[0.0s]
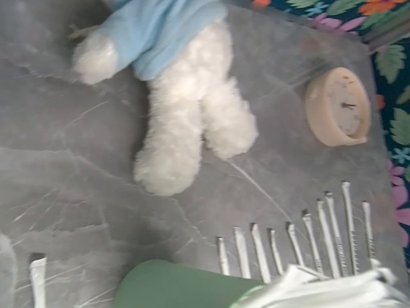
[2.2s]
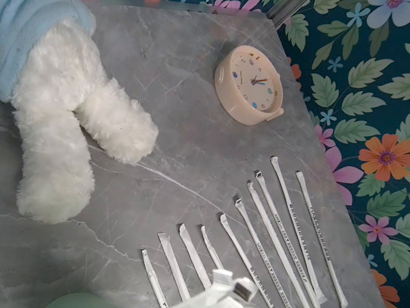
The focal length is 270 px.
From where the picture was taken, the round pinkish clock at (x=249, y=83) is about 50 centimetres away.
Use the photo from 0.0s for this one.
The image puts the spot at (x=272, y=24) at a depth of 52 centimetres.
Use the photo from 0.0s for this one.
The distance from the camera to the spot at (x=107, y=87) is 31 centimetres.
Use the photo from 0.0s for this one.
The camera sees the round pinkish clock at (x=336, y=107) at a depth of 53 centimetres.
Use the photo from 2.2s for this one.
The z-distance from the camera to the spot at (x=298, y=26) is 72 centimetres.
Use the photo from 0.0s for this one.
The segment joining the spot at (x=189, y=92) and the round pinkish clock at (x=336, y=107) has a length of 34 centimetres.
